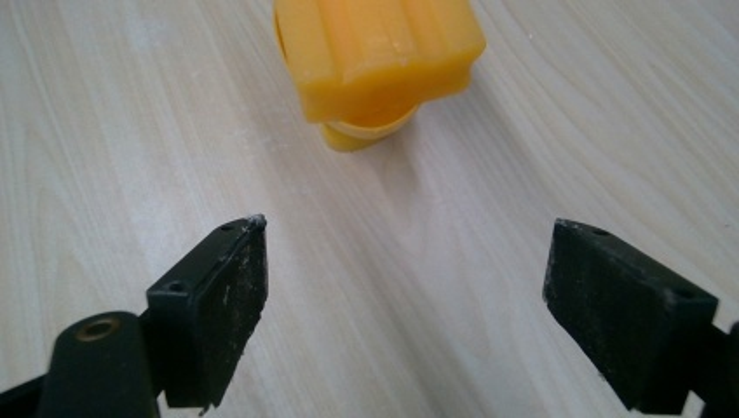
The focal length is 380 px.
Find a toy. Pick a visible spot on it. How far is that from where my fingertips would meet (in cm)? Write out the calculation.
Where the fingertips would meet: pixel (398, 237), depth ≈ 11.2 cm
Toy: pixel (377, 61), depth ≈ 13.0 cm
Forward = object depth − fingertip depth = 13.0 − 11.2 = 1.8 cm
Right of the fingertips ≈ -0.6 cm
Down from the fingertips ≈ -5.9 cm
Straight-line distance = √(forward² + right² + down²) = √(1.8² + (-0.6)² + (-5.9)²) = 6.2 cm
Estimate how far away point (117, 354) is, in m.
0.056
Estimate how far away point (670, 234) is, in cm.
19.7
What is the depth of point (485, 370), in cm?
17.9
